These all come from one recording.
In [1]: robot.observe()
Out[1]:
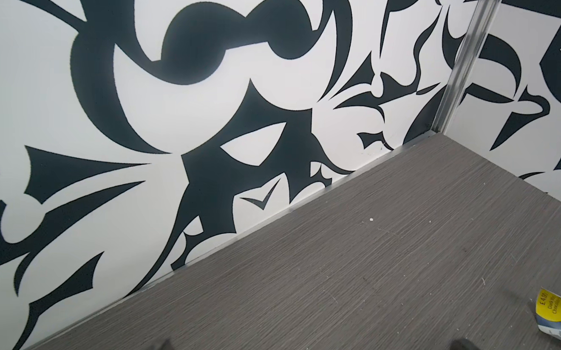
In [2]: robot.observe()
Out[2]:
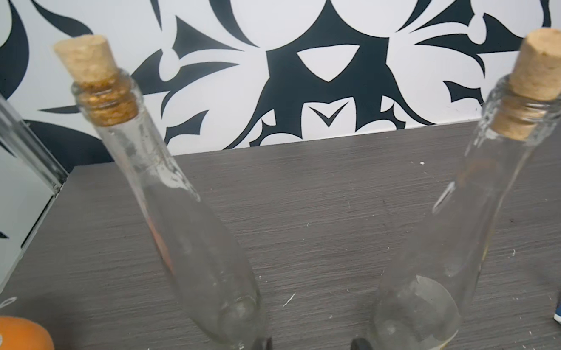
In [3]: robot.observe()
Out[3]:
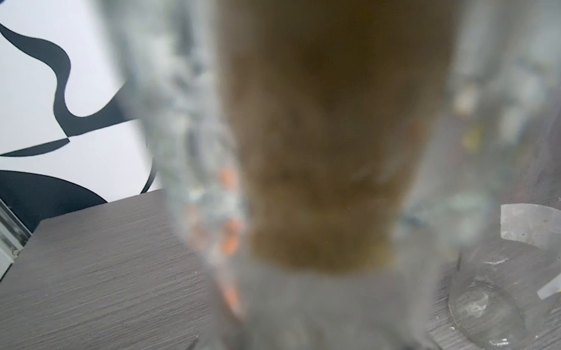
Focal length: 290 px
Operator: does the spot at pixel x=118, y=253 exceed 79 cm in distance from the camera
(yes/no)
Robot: no
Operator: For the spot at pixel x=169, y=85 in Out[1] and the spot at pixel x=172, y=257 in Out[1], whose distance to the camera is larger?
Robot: spot at pixel x=172, y=257 in Out[1]
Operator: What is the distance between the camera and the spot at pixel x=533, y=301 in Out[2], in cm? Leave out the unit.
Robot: 34.4
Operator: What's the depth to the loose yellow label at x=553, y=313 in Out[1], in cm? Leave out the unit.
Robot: 38.9
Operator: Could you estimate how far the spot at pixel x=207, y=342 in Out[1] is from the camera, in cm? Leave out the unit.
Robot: 39.1
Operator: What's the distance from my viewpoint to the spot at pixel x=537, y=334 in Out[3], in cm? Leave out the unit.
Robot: 23.4
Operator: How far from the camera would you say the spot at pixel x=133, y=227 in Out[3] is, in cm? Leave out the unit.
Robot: 47.9
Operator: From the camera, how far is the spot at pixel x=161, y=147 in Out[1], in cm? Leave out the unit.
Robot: 38.9
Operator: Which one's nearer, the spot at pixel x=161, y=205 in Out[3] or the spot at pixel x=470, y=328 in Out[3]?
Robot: spot at pixel x=470, y=328 in Out[3]
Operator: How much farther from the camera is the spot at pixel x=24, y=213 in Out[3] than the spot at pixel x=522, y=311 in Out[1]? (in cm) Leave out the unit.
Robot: 15.1
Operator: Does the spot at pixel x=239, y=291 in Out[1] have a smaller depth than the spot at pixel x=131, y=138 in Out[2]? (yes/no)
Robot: no
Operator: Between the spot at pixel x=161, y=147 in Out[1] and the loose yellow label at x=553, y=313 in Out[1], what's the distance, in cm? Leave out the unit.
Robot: 61.7
